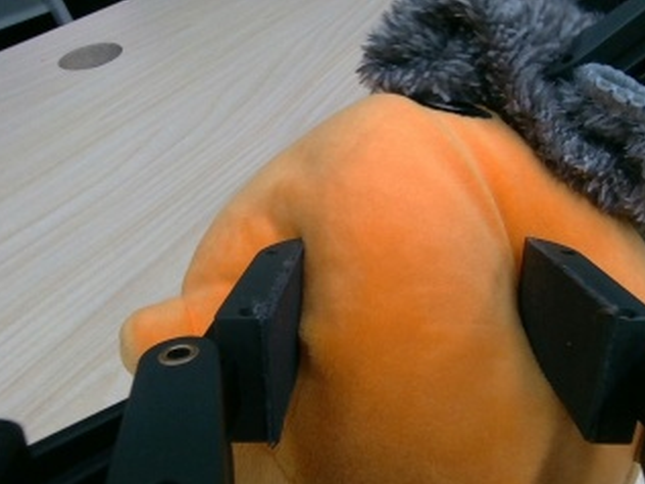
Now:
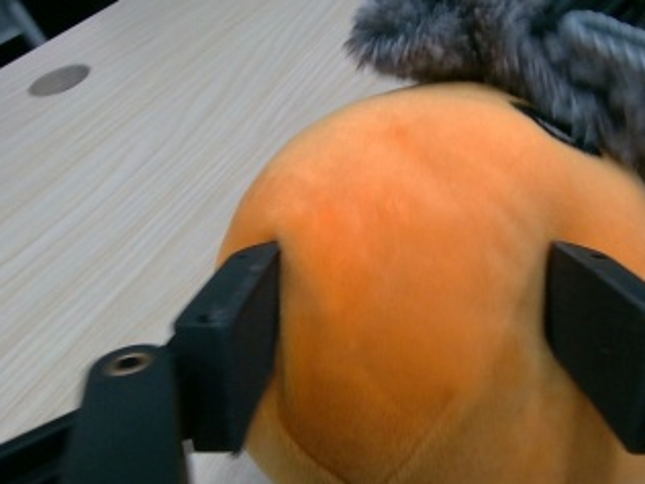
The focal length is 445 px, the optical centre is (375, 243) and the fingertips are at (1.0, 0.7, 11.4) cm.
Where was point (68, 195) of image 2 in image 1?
[89, 170]
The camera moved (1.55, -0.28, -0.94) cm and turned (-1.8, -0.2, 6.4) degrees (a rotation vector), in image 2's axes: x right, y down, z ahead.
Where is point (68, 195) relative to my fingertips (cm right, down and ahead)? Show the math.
Same point in image 1: (89, 170)
Lens distortion: small
Corrected for the turn = (89, 170) rotated by (1.8, 0.2, -6.4) degrees = (83, 188)
Parallax in x = 83 - 68 = 15 px
Pixels from centre = 83 - 375 = -292 px
Depth = (focal length × move right - pixels from centre × move ahead) / parallax = (445 × 1.55 - (-292) × (-0.94)) / 15 = (689.75 - 274.48) / 15 = 415.27 / 15 = 27.7 cm
Right of the camera ≈ -19.4 cm
Down from the camera ≈ -3.1 cm
Offset = (right, down, depth) - fingertips = (-19.4, -3.1, 27.7) - (1.0, 0.7, 11.4) = (-20.4, -3.8, 16.3) cm
Between the fingers? no
